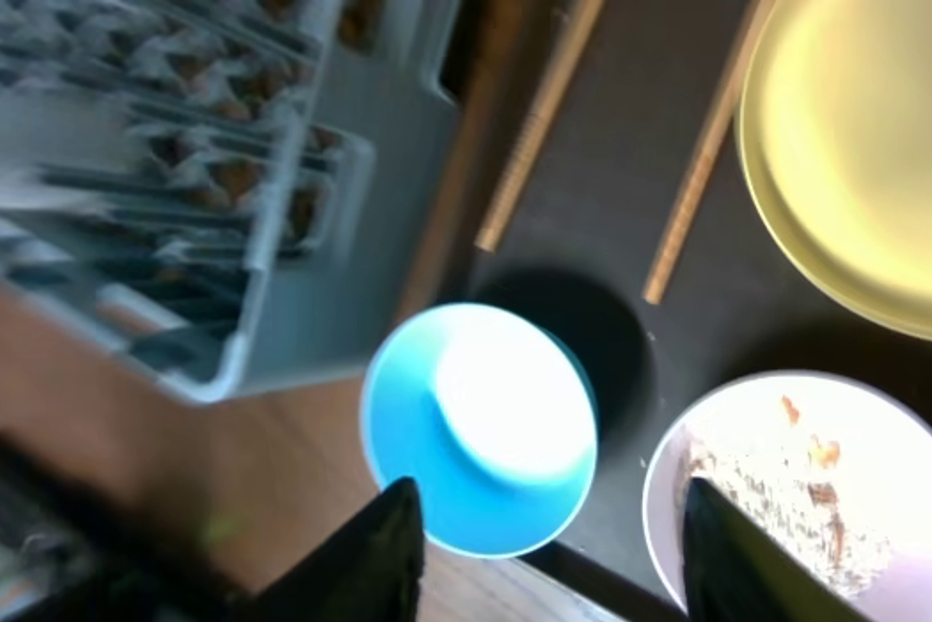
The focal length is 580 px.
Question: Give the sideways, vertical and forward/back distances from the fingertips to the round yellow plate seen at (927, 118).
[a] right: 0.157 meters, then down: 0.048 meters, then forward: 0.179 meters
[b] left: 0.157 meters, then down: 0.048 meters, then forward: 0.179 meters
[c] left: 0.157 meters, then up: 0.048 meters, then forward: 0.179 meters
[d] right: 0.157 meters, then up: 0.048 meters, then forward: 0.179 meters
Answer: [d]

Question: Do you know how far the fingertips are from the light blue bowl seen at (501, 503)?
[a] 1.011 meters
[b] 0.467 meters
[c] 0.216 meters
Answer: [c]

